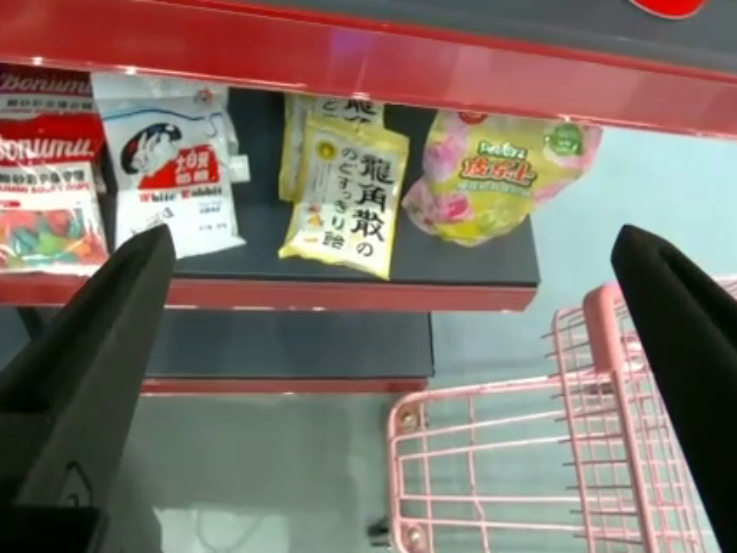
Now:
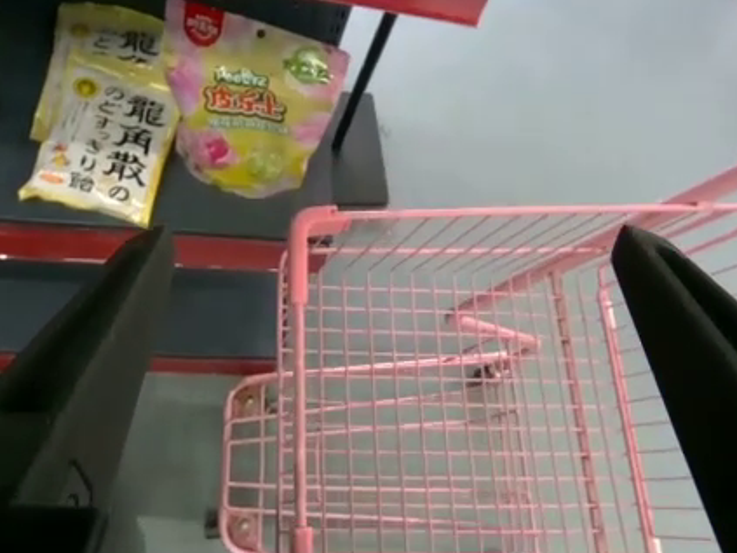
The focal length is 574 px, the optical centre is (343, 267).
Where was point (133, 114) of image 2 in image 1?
[366, 173]
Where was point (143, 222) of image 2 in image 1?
[384, 274]
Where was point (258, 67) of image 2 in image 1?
[520, 141]
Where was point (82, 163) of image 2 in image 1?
[333, 222]
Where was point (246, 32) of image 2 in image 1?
hidden
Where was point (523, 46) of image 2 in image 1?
hidden
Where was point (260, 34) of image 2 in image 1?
hidden
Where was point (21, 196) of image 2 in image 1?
[281, 255]
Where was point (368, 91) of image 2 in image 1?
hidden
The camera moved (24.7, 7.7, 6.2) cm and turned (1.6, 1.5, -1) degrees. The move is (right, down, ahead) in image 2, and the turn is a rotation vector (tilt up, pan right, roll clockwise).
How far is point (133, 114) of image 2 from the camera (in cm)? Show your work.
In image 1: (366, 173)
Lens distortion: small
Corrected for the turn = (366, 173) rotated by (-1.6, -1.5, 1) degrees = (352, 190)
Parallax in x = 352 - 133 = 219 px
Pixels from centre = 352 - 343 = 9 px
Depth = (focal length × move right - pixels from centre × move ahead) / parallax = (574 × 24.7 - 9 × 6.2) / 219 = (14177.8 - 55.8) / 219 = 14122 / 219 = 64.5 cm
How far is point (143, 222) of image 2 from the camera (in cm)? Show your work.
In image 1: (384, 274)
Lens distortion: small
Corrected for the turn = (384, 274) rotated by (-1.6, -1.5, 1) degrees = (369, 291)
Parallax in x = 369 - 143 = 226 px
Pixels from centre = 369 - 343 = 26 px
Depth = (focal length × move right - pixels from centre × move ahead) / parallax = (574 × 24.7 - 26 × 6.2) / 226 = (14177.8 - 161.2) / 226 = 14016.6 / 226 = 62.0 cm
